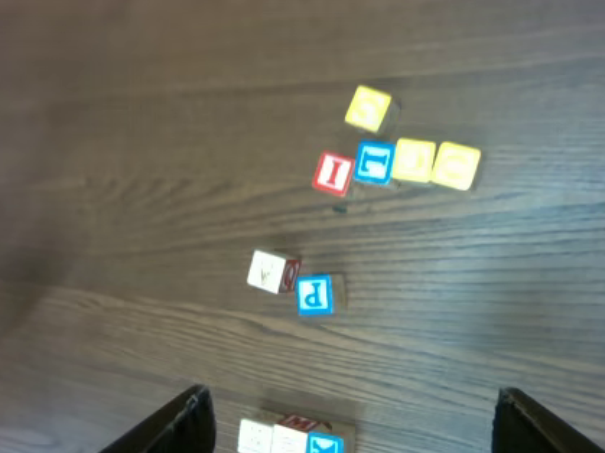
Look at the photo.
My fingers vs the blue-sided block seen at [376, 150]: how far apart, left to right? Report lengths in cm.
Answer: 1.7 cm to the right
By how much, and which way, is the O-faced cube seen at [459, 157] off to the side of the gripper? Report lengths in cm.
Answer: 7.6 cm to the right
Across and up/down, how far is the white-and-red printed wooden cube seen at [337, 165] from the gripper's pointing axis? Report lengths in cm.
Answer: 1.3 cm to the left, 2.9 cm down
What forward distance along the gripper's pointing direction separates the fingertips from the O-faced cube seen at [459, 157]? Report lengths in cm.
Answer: 26.0 cm
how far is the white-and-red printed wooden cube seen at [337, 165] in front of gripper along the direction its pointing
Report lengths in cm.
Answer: 28.9 cm
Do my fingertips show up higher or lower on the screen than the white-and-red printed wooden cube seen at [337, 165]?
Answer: lower
